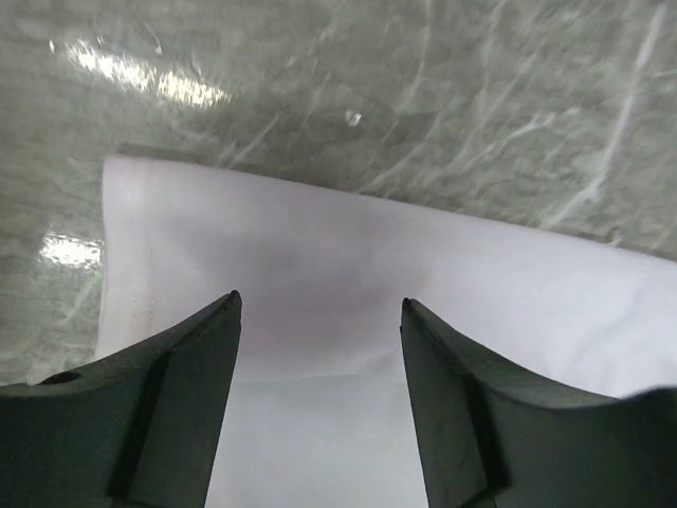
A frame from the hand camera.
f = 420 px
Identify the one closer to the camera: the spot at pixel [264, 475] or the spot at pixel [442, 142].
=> The spot at pixel [442, 142], I think.
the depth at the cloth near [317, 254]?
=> I'd say 20.2 cm.
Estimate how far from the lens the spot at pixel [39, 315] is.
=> I'd say 17.9 cm.
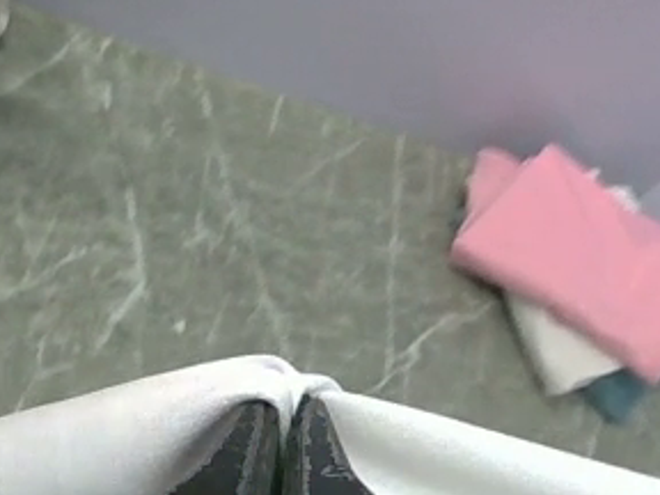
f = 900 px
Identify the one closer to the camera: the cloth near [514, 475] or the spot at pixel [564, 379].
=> The cloth near [514, 475], I think.
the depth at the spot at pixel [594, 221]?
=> I'd say 91.6 cm.
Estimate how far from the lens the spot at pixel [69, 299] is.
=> I'd say 64.6 cm.
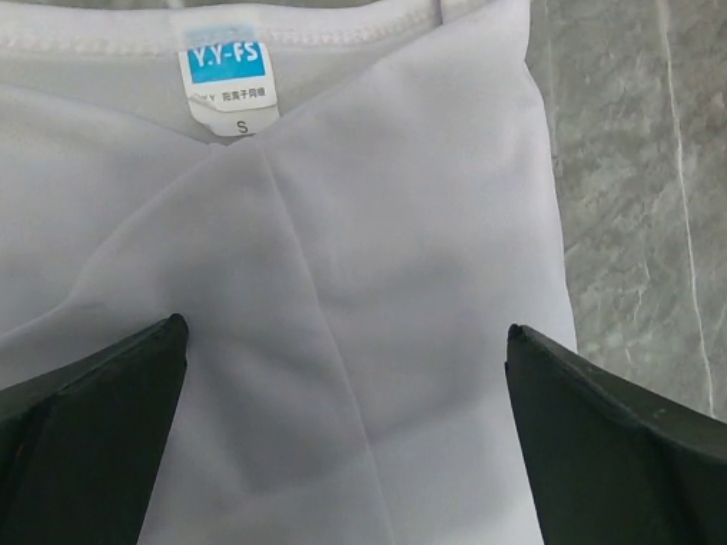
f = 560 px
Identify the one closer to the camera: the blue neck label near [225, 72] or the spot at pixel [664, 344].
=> The blue neck label near [225, 72], I think.
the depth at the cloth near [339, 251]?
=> I'd say 16.8 cm.
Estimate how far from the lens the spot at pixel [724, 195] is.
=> I'd say 26.9 cm.
